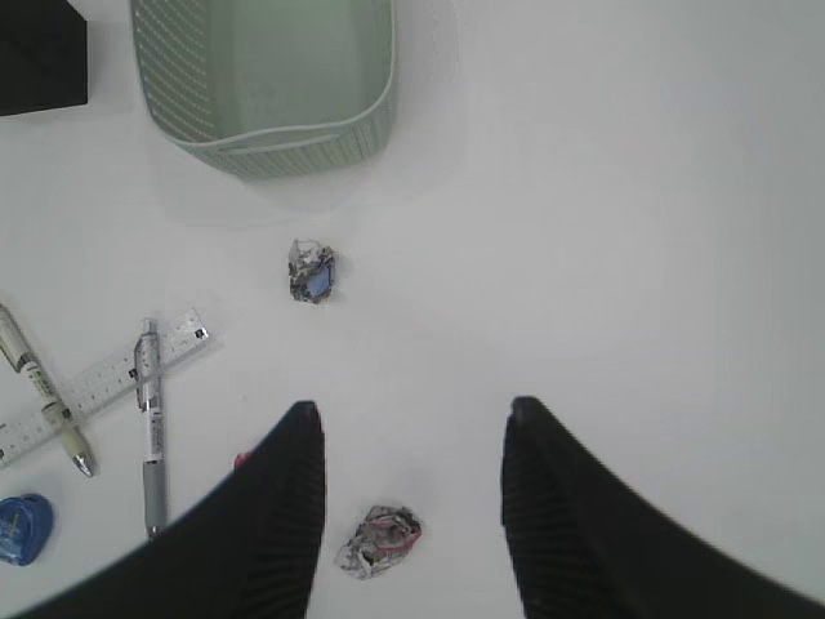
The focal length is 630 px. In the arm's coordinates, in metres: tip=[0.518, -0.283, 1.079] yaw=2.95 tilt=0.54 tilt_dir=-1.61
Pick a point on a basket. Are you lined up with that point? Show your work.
Basket: at (262, 87)
Going straight down, the gripper lands at: (443, 372)
Error right in the picture ≈ -0.130 m
Error up in the picture ≈ 0.209 m
Picture right, in the arm's axes = (cos(yaw), sin(yaw)) = (cos(2.95), sin(2.95)) = (-0.982, 0.190)
Picture up, in the arm's axes = (-sin(yaw), cos(yaw)) = (-0.190, -0.982)
Move = error right × picture right + error up × picture up = -0.130 × (-0.982, 0.190) + 0.209 × (-0.190, -0.982) = (0.088, -0.230) m
Goal = tip + move = (0.518, -0.283) + (0.088, -0.230) = (0.606, -0.513) m
Length of the move = √(0.088² + (-0.230)²) = 0.246 m
Lined up (within 0.02 m)? 0.246 ≥ 0.02, so no
